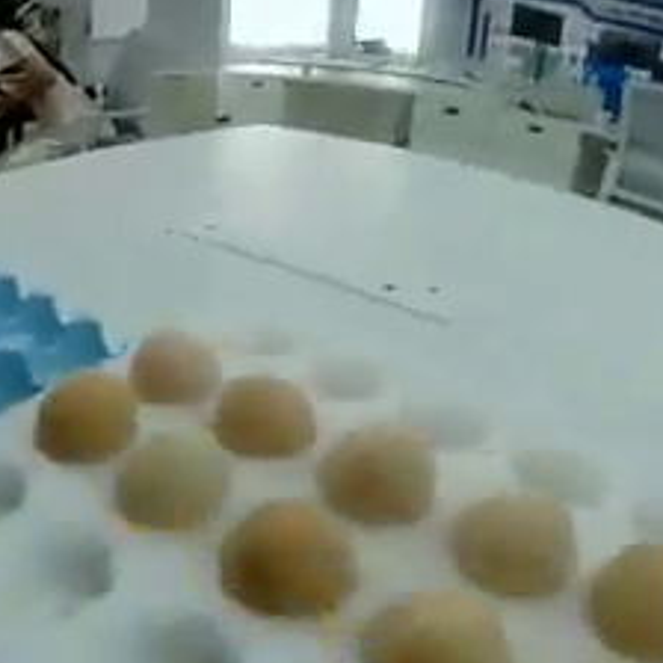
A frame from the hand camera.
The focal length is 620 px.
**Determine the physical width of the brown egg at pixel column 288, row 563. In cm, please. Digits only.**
3.9

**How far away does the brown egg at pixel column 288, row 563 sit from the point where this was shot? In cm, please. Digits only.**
17.0

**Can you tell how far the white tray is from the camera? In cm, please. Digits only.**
16.2

